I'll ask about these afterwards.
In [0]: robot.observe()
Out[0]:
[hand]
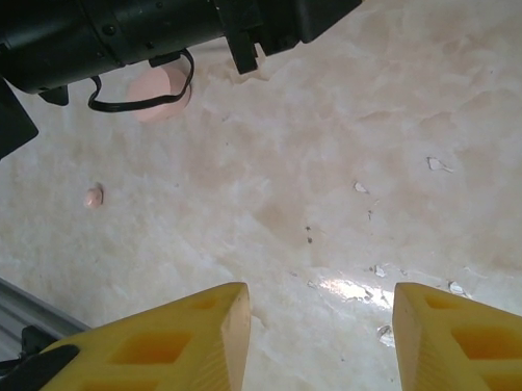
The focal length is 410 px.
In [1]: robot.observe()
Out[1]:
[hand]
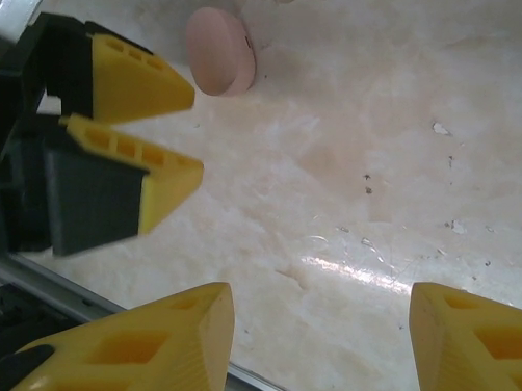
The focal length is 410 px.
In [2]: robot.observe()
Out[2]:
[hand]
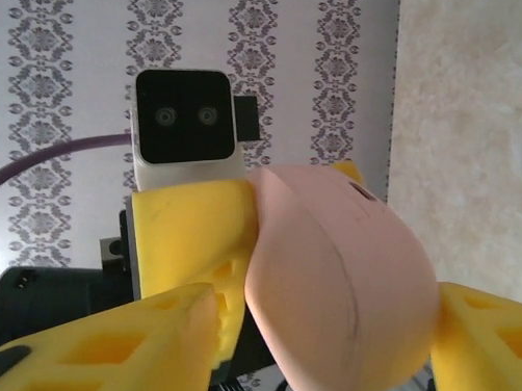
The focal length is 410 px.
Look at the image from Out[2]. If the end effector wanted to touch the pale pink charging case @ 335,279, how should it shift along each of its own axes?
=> 0.2 cm right, 1.5 cm up, 0.9 cm back.
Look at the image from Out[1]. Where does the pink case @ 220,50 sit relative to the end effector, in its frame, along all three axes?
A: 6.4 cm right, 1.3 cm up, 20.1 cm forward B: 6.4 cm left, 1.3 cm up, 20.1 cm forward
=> B
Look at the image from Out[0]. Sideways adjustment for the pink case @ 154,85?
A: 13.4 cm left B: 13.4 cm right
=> A
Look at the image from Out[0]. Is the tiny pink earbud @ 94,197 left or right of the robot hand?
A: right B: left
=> B
